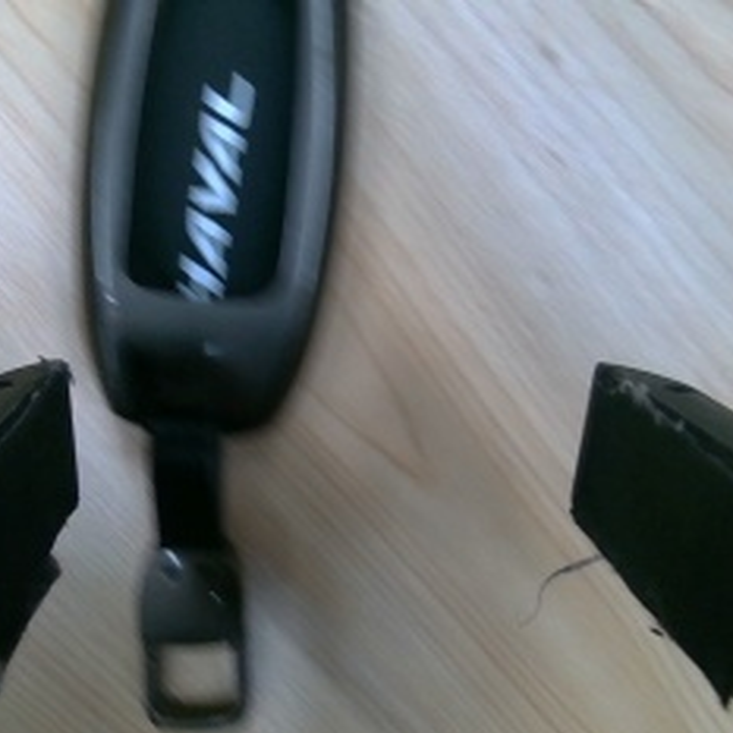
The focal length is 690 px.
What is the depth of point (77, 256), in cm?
12.0
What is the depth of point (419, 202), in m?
0.12
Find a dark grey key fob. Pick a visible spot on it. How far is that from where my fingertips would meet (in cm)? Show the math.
Where the fingertips would meet: pixel (323, 417), depth ~ 11.2 cm
Dark grey key fob: pixel (221, 70), depth ~ 10.0 cm
Forward = object depth - fingertip depth = 10.0 - 11.2 = -1.2 cm
Right of the fingertips ~ -1.6 cm
Down from the fingertips ~ -5.1 cm
Distance = sqrt(forward**2 + right**2 + down**2) = sqrt((-1.2)**2 + (-1.6)**2 + (-5.1)**2) = 5.5 cm
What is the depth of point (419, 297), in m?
0.12
